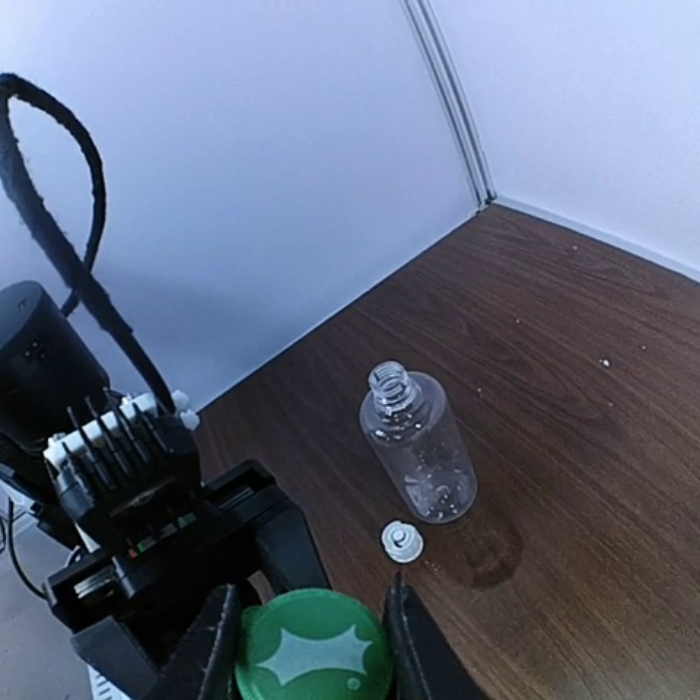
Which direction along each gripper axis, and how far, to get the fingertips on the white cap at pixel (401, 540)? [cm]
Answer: right by 8.3 cm, down by 22.7 cm, forward by 23.9 cm
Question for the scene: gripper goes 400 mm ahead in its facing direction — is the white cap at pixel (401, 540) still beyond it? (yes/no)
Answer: no
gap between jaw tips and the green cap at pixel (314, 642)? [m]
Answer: roughly 0.014 m
